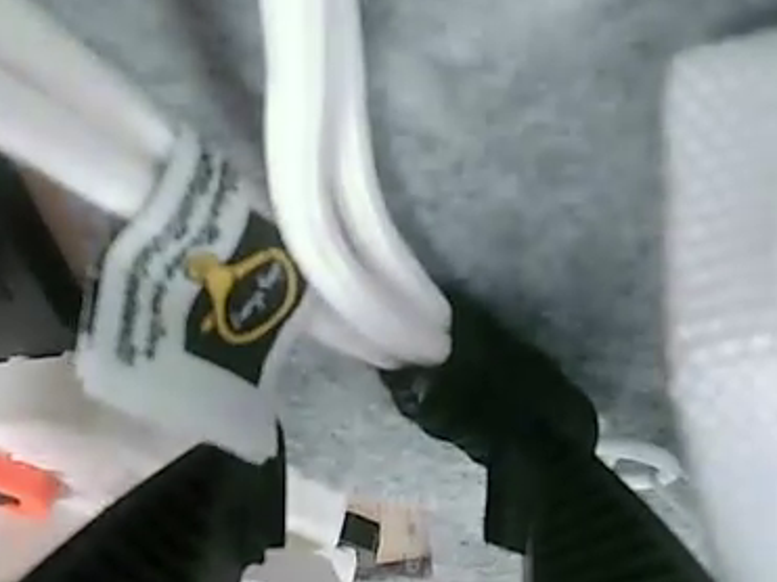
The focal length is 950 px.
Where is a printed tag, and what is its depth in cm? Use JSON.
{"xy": [195, 315], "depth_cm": 9.4}
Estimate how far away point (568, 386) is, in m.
0.12
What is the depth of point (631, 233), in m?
0.10
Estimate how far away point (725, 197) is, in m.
0.09
